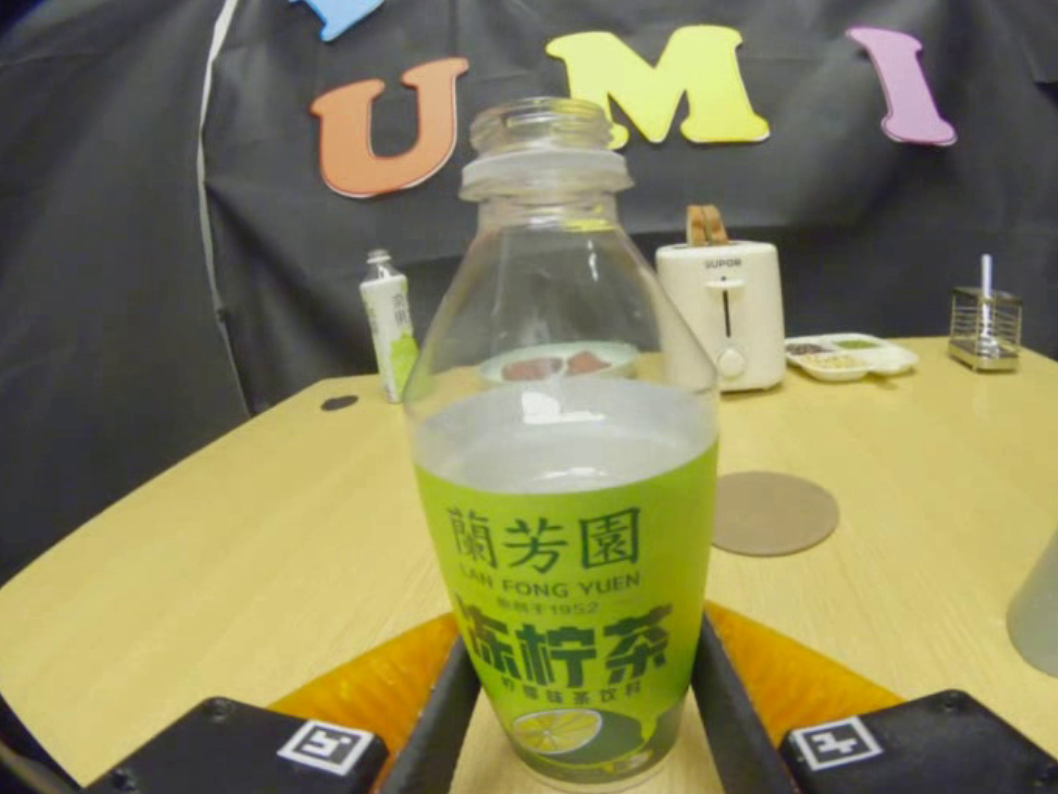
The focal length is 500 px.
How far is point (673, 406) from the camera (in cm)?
8.8
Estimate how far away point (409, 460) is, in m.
0.416
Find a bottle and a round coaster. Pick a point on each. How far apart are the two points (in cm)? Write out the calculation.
Bottle: pixel (564, 387), depth ~ 8.3 cm
Round coaster: pixel (771, 507), depth ~ 27.8 cm
Offset in the image plane ~ 13.2 cm
Depth offset = 27.8 - 8.3 = 19.5 cm
Straight-line distance = sqrt(offset in the image plane**2 + depth offset**2) = sqrt(13.2**2 + 19.5**2) = 23.5 cm
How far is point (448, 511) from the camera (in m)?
0.090
